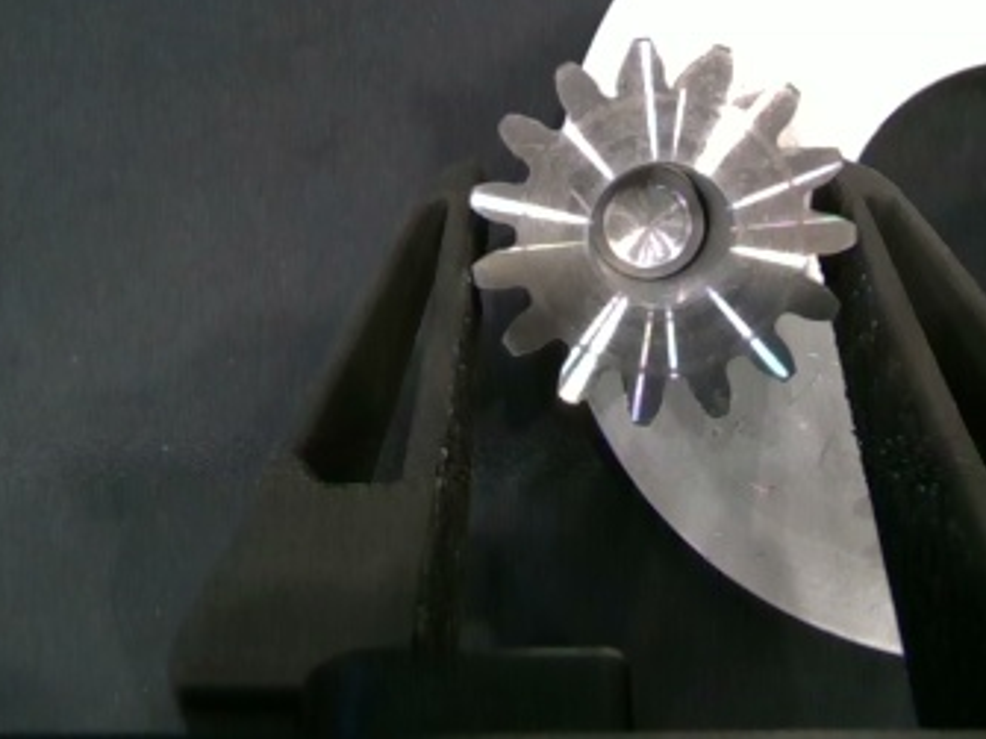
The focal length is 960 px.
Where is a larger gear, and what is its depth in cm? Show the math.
Position in the image: (666, 222)
Edges: (655, 50), (669, 386)
Apparent span = √((669 - 655)² + (386 - 50)²) = 336 px
Real span ≈ 3.6 cm
Distance = focal length · real span / apparent span = 960 · 3.6 / 336 = 10.3 cm
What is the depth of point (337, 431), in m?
0.084
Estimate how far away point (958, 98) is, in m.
0.144
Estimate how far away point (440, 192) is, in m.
0.113
